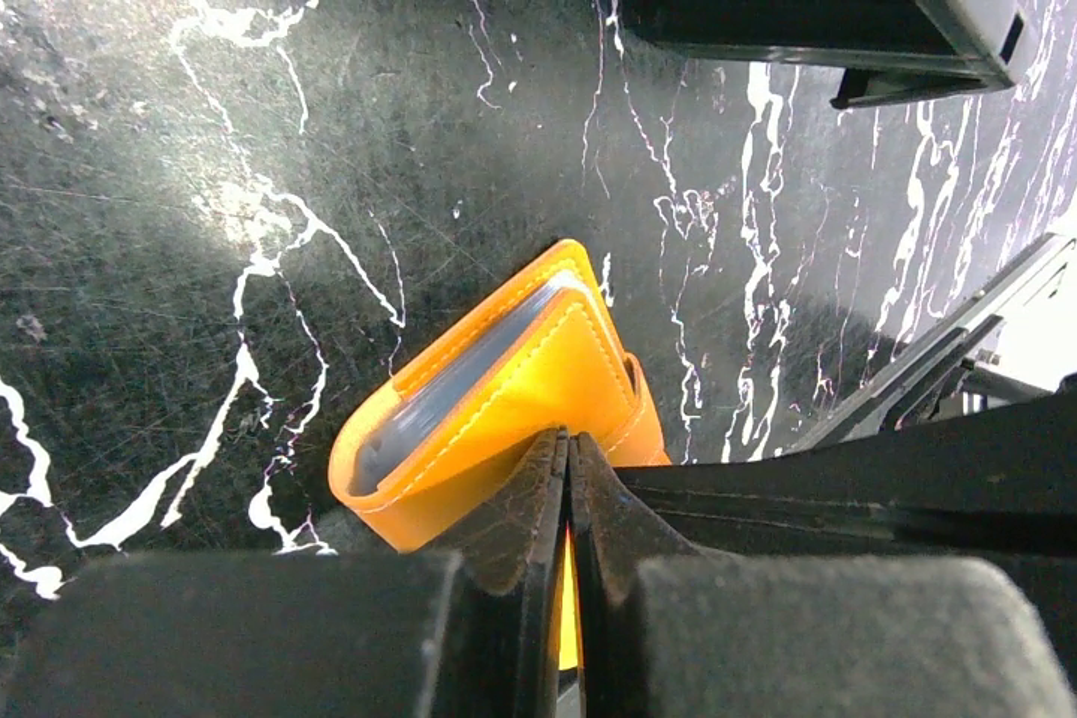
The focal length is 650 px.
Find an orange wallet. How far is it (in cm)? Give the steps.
Position in the image: (527, 373)
Endpoints: (334, 447), (621, 349)
Apparent size = sqrt((621 - 334)^2 + (447 - 349)^2) = 303 px
Physical size: about 6.7 cm
Distance = focal length * physical size / apparent size = 650 * 6.7 / 303 = 14.4 cm
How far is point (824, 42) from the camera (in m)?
0.124
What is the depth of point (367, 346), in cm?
13.6
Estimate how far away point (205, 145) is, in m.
0.102
